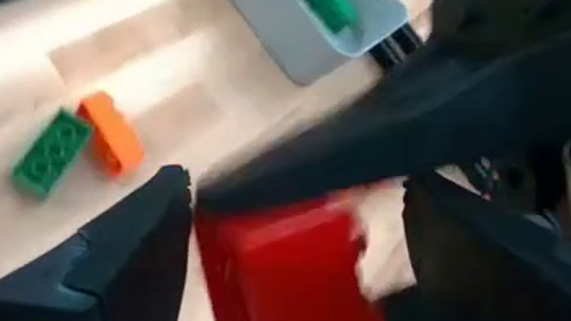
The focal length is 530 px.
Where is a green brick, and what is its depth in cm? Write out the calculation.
Location: (56, 149)
Edges: (24, 191), (78, 117)
Span in pixels = √((78 - 24)² + (191 - 117)²) = 92 px
Actual span ≈ 6.8 cm
Depth = focal length × actual span / span in pixels = 530 × 6.8 / 92 = 39.2 cm
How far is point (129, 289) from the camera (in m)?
0.068
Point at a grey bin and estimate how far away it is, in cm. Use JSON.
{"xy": [309, 49], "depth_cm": 52.3}
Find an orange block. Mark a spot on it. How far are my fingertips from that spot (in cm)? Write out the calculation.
Where the fingertips would meet: pixel (299, 188), depth ≈ 11.0 cm
Orange block: pixel (118, 145), depth ≈ 40.5 cm
Forward = object depth - fingertip depth = 40.5 - 11.0 = 29.5 cm
Right of the fingertips ≈ -11.2 cm
Down from the fingertips ≈ 1.9 cm
Straight-line distance = √(forward² + right² + down²) = √(29.5² + (-11.2)² + 1.9²) = 31.6 cm
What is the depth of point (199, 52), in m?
0.521
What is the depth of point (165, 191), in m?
0.091
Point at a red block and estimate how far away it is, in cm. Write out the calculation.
Location: (299, 320)
Edges: (212, 308), (359, 291)
Span in pixels = √((359 - 212)² + (308 - 291)²) = 148 px
Actual span ≈ 2.7 cm
Depth = focal length × actual span / span in pixels = 530 × 2.7 / 148 = 9.7 cm
